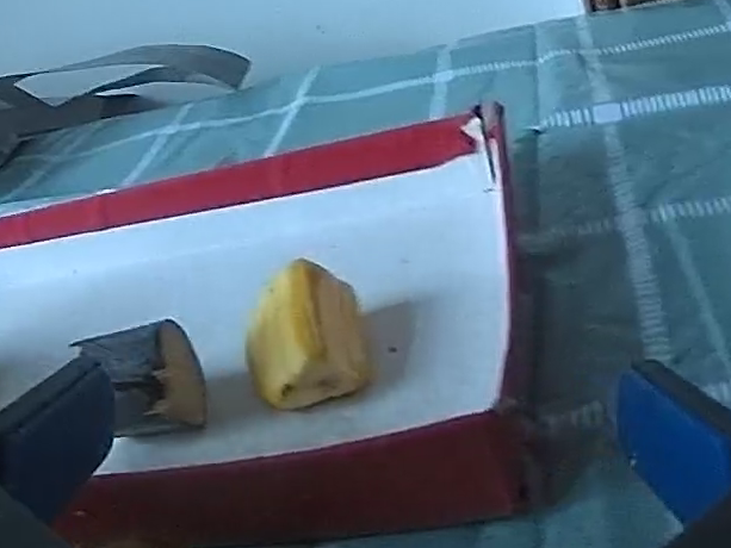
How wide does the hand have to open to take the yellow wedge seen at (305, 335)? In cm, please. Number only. 3.9
